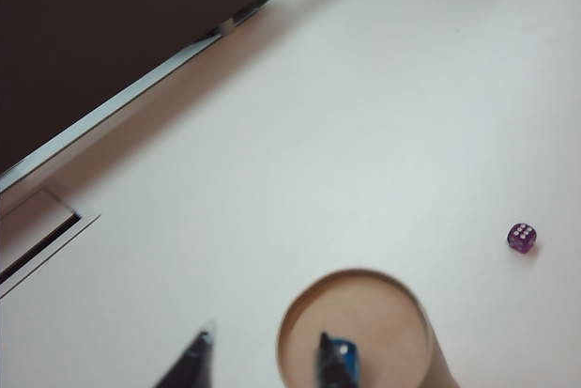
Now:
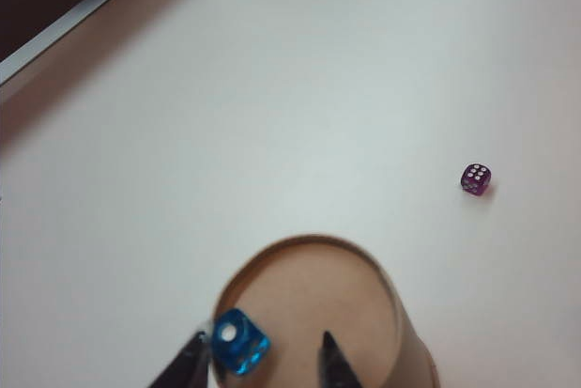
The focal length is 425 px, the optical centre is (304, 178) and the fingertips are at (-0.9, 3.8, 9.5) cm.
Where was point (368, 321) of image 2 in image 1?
[404, 345]
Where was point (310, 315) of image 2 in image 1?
[356, 335]
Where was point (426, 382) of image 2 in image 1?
out of view
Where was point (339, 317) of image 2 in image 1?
[380, 339]
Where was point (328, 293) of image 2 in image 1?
[372, 319]
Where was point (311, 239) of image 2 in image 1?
[362, 272]
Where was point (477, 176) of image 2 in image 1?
[522, 234]
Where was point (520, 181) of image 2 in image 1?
[565, 244]
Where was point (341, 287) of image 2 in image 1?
[383, 314]
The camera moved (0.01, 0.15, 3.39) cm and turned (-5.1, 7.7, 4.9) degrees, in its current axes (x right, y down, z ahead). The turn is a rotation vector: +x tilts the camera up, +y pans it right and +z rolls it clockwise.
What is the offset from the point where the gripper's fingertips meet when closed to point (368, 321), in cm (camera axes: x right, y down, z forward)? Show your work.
Match in image 1: (404, 345)
Lens distortion: small
Without the rotation = (404, 345) rotated by (5.1, -7.7, -4.9) degrees = (355, 293)
Parallax in y = 293 − 321 = -28 px
Pixels from centre = 293 − 178 = 115 px
Depth = (focal length × move down − pixels from centre × move ahead) ÷ parallax = (425 × 0.15 − 115 × 3.39) ÷ (-28) = (63.75 − 389.85) ÷ (-28) = -326.1 ÷ (-28) = 11.6 cm
Right of the camera = (x − centre x) × depth ÷ focal length = (368 − 304) × 11.6 ÷ 425 = 1.7 cm
Down from the camera = (y − centre y) × depth ÷ focal length = (321 − 178) × 11.6 ÷ 425 = 3.9 cm
Offset = (right, down, depth) − fingertips = (1.7, 3.9, 11.6) − (-0.9, 3.8, 9.5) = (2.6, 0.1, 2.1) cm
Would closing now pinch that exact spot? no
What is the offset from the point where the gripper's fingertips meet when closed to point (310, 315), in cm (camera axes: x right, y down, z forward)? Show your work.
Match in image 1: (356, 335)
Lens distortion: small
Without the rotation = (356, 335) rotated by (5.1, -7.7, -4.9) degrees = (309, 290)
Parallax in y = 290 − 315 = -25 px
Pixels from centre = 290 − 178 = 112 px
Depth = (focal length × move down − pixels from centre × move ahead) ÷ parallax = (425 × 0.15 − 112 × 3.39) ÷ (-25) = (63.75 − 379.68) ÷ (-25) = -315.93 ÷ (-25) = 12.6 cm
Right of the camera = (x − centre x) × depth ÷ focal length = (310 − 304) × 12.6 ÷ 425 = 0.2 cm
Down from the camera = (y − centre y) × depth ÷ focal length = (315 − 178) × 12.6 ÷ 425 = 4.1 cm
Offset = (right, down, depth) − fingertips = (0.2, 4.1, 12.6) − (-0.9, 3.8, 9.5) = (1.1, 0.3, 3.1) cm
Would closing now pinch that exact spot? no
